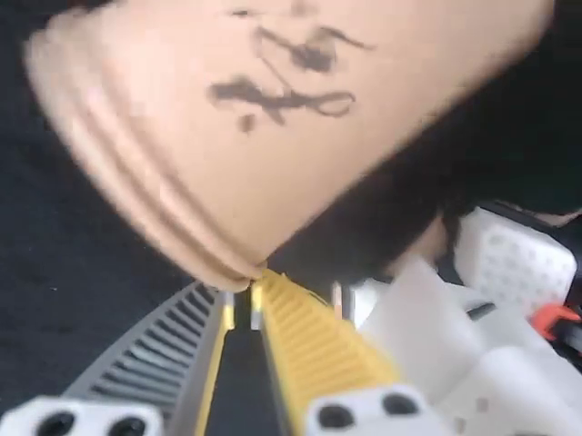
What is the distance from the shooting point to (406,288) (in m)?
0.18

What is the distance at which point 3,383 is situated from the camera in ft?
0.65

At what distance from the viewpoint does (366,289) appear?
0.642 ft

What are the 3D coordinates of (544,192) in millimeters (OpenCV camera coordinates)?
(122, -13, 198)

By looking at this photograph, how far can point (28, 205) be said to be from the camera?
0.524 feet

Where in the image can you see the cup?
[274, 119]

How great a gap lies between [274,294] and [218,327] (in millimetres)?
18

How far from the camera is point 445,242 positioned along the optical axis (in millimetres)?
214

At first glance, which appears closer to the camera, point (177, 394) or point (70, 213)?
point (177, 394)

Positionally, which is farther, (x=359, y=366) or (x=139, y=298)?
(x=139, y=298)

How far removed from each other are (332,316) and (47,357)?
159 mm

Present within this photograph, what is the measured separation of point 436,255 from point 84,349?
0.593 feet

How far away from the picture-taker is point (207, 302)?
0.11 m

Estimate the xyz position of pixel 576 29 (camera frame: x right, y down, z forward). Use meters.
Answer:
(0.108, -0.071, 0.153)

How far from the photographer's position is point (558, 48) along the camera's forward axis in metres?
0.16

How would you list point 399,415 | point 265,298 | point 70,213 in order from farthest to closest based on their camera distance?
point 70,213, point 265,298, point 399,415

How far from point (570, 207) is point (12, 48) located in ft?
0.80

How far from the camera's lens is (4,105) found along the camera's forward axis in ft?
0.47
